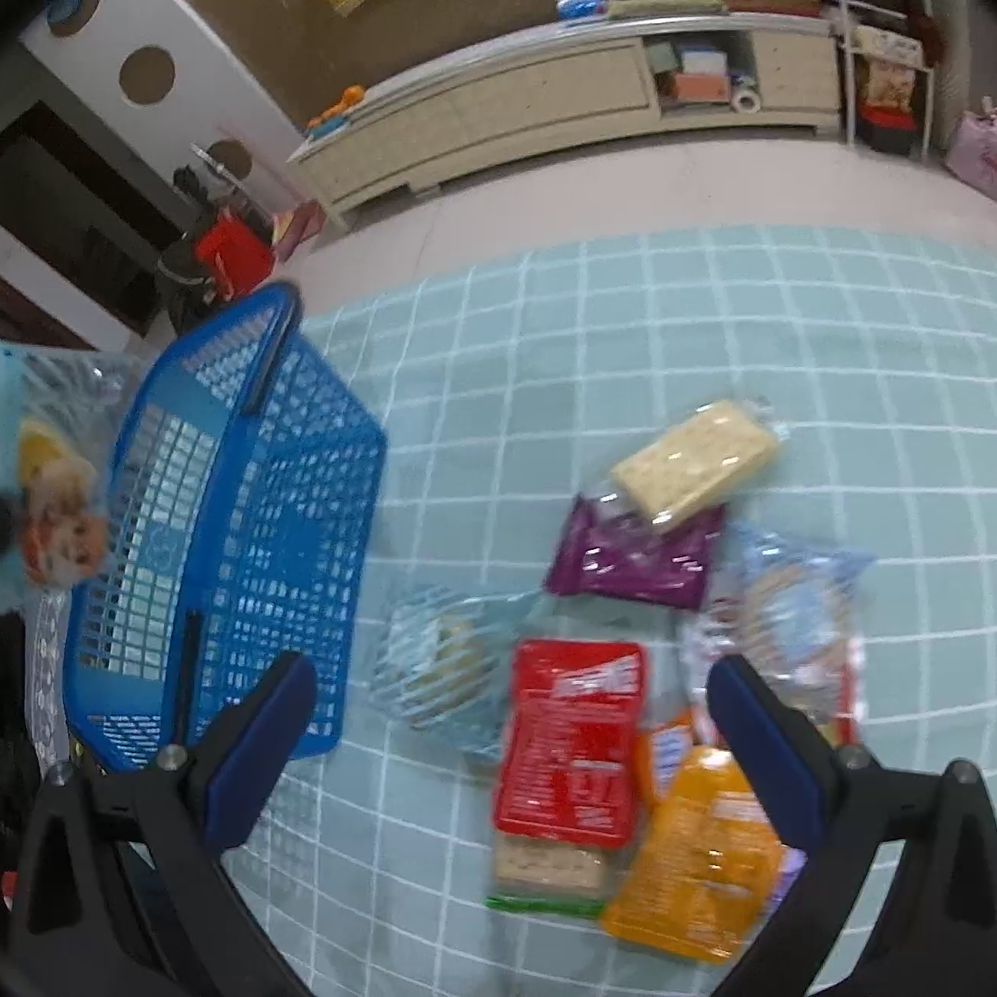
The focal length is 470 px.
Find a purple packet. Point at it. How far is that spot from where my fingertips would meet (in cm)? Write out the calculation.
Where the fingertips would meet: at (514, 651), depth: about 12.9 cm
Purple packet: at (636, 557), depth: about 20.9 cm
Ahead = object depth - fingertip depth = 20.9 - 12.9 = 8.0 cm
Right of the fingertips: about 5.6 cm
Down from the fingertips: about -2.0 cm
Distance = sqrt(ahead^2 + right^2 + down^2) = sqrt(8.0^2 + 5.6^2 + (-2.0)^2) = 10.0 cm
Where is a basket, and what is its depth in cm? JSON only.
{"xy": [241, 522], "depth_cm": 18.2}
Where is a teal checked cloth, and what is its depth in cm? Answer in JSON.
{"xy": [854, 384], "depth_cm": 20.4}
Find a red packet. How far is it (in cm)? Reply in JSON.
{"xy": [574, 737], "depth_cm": 18.1}
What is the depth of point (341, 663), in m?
0.253
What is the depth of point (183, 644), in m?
0.143
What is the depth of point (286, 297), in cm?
19.9
